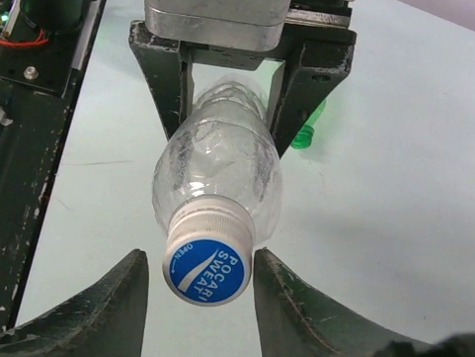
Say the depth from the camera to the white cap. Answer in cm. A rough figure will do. 13
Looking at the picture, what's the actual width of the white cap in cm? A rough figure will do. 3
